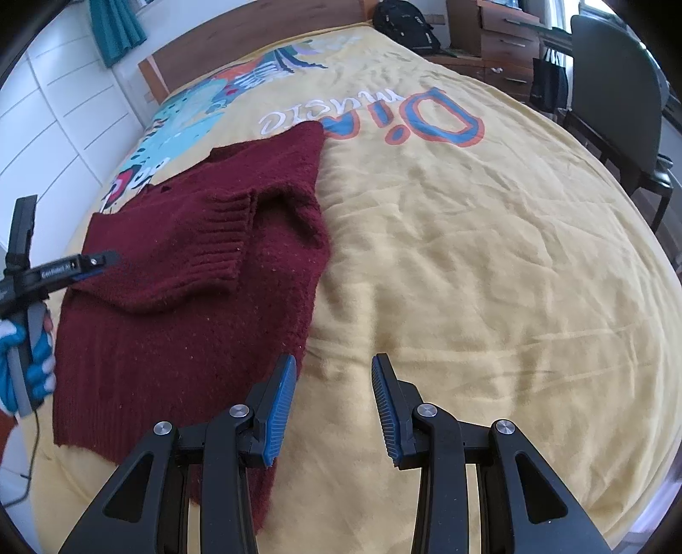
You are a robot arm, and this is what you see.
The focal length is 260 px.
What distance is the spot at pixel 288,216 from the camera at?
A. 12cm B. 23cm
B. 23cm
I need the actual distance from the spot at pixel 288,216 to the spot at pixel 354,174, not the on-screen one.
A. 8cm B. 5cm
A. 8cm
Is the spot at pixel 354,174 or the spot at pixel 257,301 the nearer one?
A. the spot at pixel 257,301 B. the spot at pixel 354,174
A. the spot at pixel 257,301
